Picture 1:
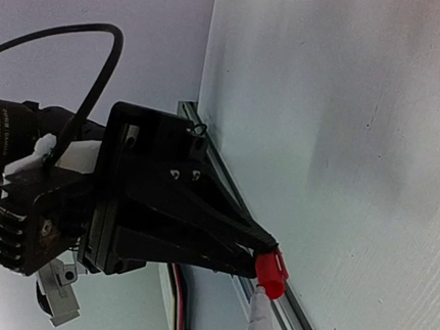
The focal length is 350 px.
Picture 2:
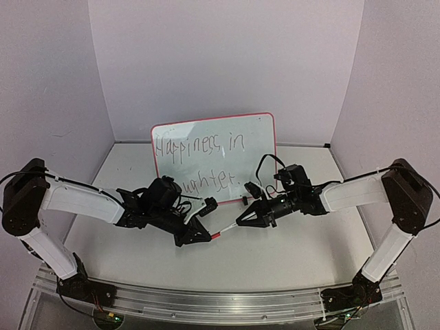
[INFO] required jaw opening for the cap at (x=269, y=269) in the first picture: 0.6 in.
